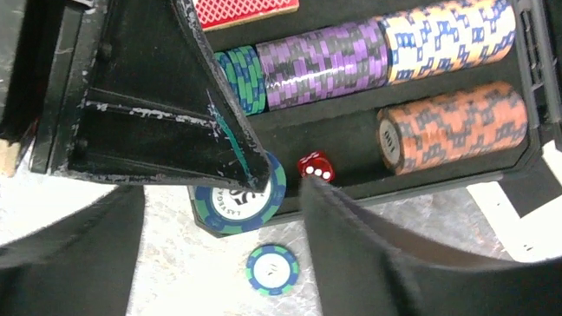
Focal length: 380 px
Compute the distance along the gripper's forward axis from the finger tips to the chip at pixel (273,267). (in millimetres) 24 mm
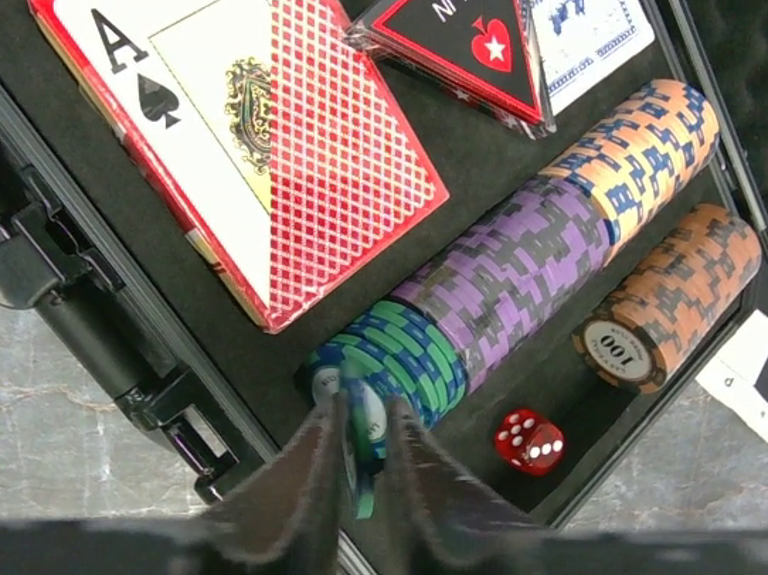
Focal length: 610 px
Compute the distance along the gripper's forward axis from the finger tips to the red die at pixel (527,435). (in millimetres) 29 mm
